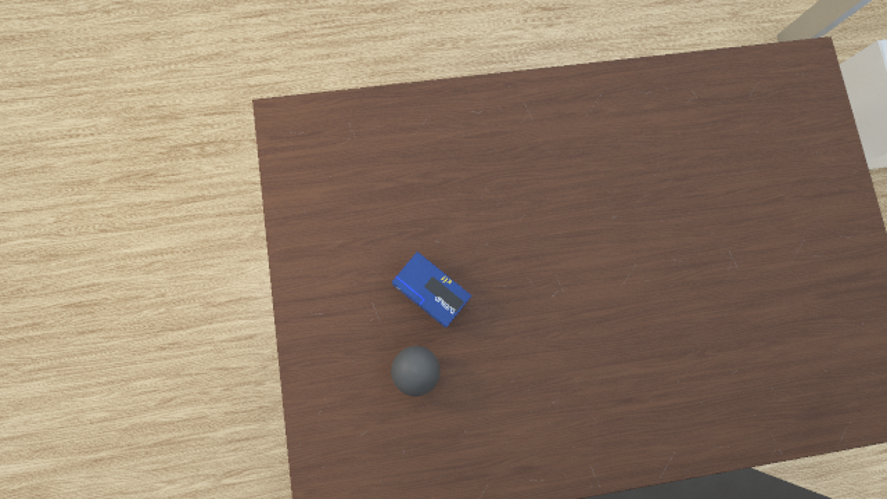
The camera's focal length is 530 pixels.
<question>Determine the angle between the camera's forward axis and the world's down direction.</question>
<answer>10°</answer>
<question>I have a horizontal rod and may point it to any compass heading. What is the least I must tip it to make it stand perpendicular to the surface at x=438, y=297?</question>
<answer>90°</answer>
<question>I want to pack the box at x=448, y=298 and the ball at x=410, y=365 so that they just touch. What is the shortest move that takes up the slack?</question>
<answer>40 millimetres</answer>
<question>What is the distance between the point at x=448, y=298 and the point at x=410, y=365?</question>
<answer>108 millimetres</answer>
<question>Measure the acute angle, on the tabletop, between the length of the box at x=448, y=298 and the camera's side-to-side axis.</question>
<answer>39°</answer>
